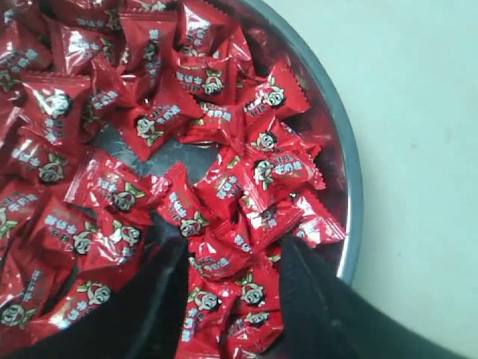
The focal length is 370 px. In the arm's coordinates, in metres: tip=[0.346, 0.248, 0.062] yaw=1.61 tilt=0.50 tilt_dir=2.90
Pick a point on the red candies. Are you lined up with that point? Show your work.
Red candies: pixel (223, 187)
Going straight down, the gripper lands at: (216, 245)
Offset right in the picture ≈ 0.005 m
Offset up in the picture ≈ 0.028 m
Picture right, in the arm's axes = (cos(yaw), sin(yaw)) = (cos(1.61), sin(1.61)) = (-0.039, 0.999)
Picture up, in the arm's axes = (-sin(yaw), cos(yaw)) = (-0.999, -0.039)
Move = offset right * picture right + offset up * picture up = 0.005 * (-0.039, 0.999) + 0.028 * (-0.999, -0.039) = (-0.028, 0.004) m
Target = tip + move = (0.346, 0.248) + (-0.028, 0.004) = (0.318, 0.252) m
Distance to move = sqrt((-0.028)^2 + 0.004^2) = 0.028 m
Lined up (within 0.02 m)? 0.028 >= 0.02, so no
